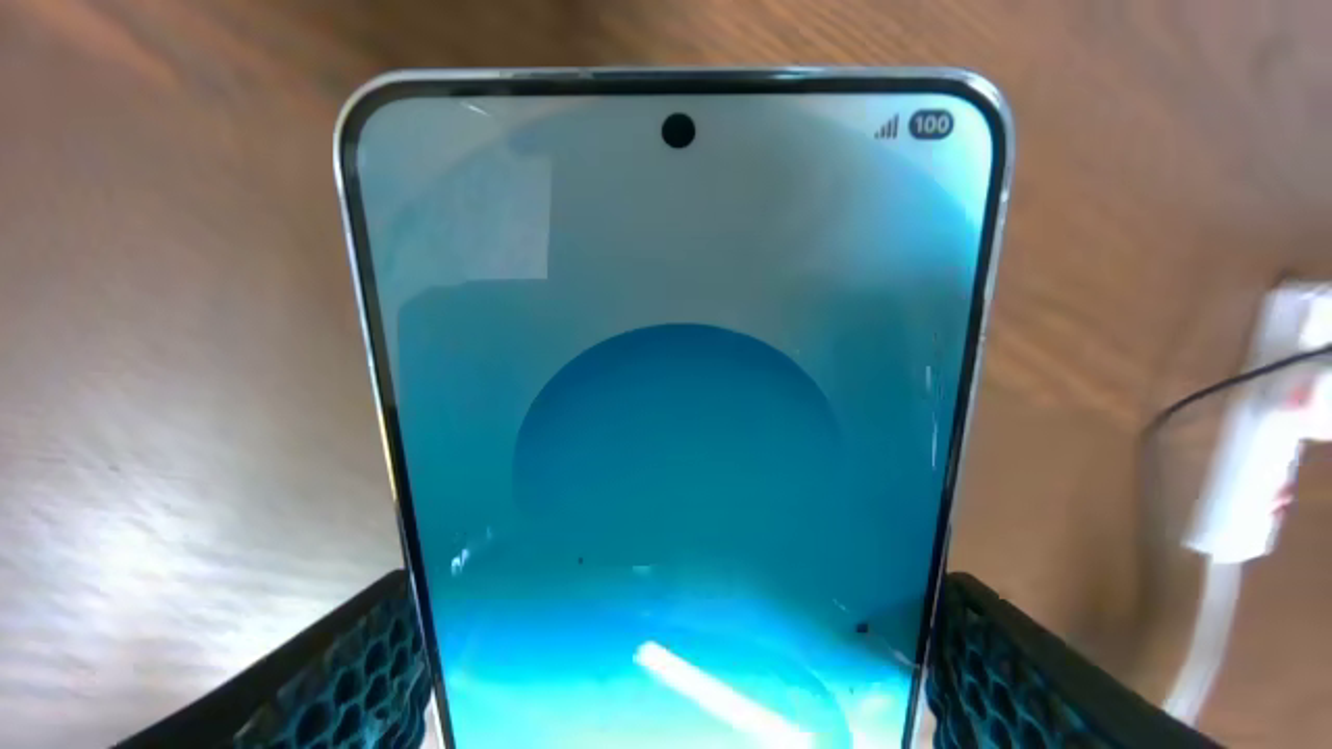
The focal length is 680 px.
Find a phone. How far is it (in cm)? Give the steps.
Position in the image: (673, 250)
Edges: (379, 408), (968, 408)
Apparent size = 968 - 379 = 589 px
True size ≈ 6.9 cm
Distance from the camera = focal length × true size / apparent size = 680 × 6.9 / 589 = 8.0 cm
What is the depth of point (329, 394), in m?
0.213
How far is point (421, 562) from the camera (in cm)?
8.5
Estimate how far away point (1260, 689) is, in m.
0.637
